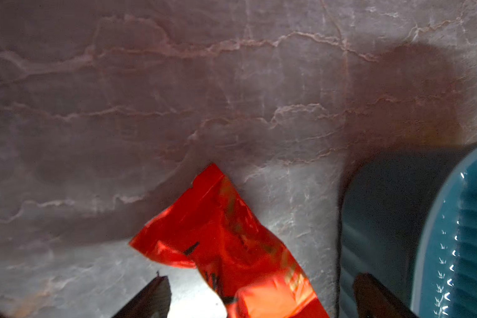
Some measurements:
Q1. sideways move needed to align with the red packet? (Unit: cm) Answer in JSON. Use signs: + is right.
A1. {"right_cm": -2.5}

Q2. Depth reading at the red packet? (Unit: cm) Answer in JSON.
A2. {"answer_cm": 9.6}

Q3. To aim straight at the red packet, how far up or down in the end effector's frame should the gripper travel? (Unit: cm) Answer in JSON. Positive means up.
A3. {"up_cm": 1.9}

